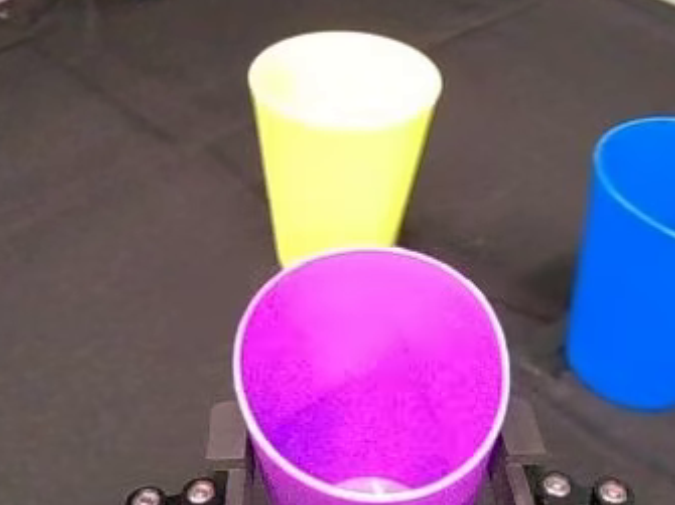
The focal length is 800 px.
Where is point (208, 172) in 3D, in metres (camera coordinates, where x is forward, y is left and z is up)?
(0.356, 0.058, 0.037)

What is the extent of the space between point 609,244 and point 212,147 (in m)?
0.20

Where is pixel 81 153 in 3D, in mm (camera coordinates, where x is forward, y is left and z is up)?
(362, 118, 46)

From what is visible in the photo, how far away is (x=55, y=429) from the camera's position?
25.3 centimetres

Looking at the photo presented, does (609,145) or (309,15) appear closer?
(609,145)

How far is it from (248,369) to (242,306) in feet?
0.41

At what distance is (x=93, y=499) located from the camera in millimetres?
237

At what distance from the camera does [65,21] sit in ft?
1.50

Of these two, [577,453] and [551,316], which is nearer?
[577,453]

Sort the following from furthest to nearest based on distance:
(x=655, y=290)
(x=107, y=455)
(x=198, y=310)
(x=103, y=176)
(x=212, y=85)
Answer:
(x=212, y=85) > (x=103, y=176) > (x=198, y=310) > (x=107, y=455) > (x=655, y=290)

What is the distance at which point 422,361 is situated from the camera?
0.624ft

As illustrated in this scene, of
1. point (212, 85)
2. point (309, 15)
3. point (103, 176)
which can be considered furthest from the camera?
point (309, 15)

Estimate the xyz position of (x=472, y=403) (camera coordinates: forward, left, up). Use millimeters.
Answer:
(183, -30, -34)

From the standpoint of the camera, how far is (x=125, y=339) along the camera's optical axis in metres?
0.28

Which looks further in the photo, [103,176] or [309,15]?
[309,15]

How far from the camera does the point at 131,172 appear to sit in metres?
0.35

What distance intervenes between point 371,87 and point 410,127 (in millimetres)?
44

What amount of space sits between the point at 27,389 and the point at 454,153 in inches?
8.41

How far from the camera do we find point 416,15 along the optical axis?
48.5 centimetres

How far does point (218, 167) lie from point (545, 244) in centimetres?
14.6

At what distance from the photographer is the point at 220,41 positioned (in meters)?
0.45

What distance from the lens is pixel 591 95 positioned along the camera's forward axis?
0.42 metres

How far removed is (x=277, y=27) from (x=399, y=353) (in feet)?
1.05
